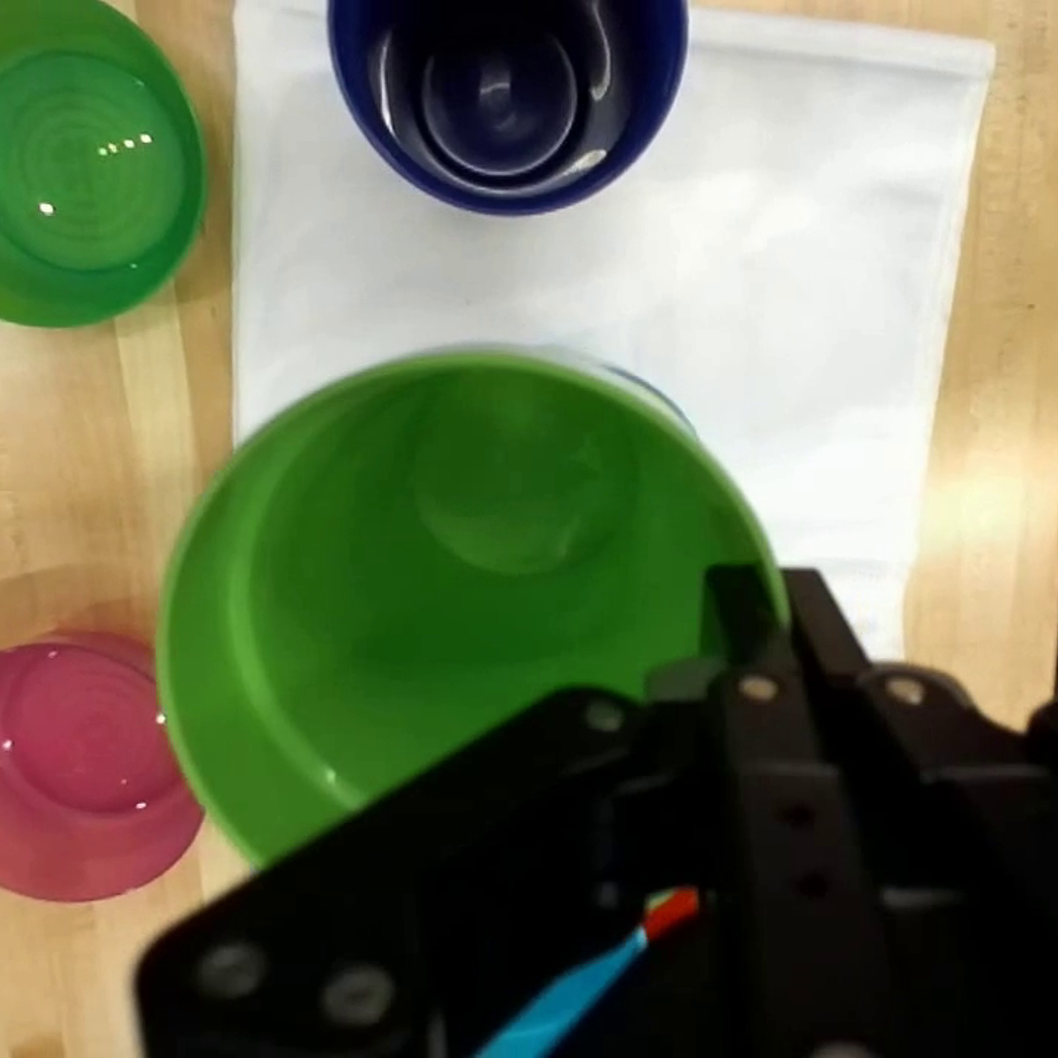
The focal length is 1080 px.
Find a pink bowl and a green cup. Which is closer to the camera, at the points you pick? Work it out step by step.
Pink bowl: pixel (59, 805), depth ≈ 50.3 cm
Green cup: pixel (457, 534), depth ≈ 26.1 cm
Compare the depths: 26.1 < 50.3
Closer: green cup
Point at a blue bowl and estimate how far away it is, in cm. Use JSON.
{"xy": [510, 93], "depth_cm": 41.4}
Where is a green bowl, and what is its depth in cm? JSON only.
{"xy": [33, 156], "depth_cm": 42.9}
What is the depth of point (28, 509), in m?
0.467
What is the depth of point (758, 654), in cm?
13.7
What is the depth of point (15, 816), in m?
0.490
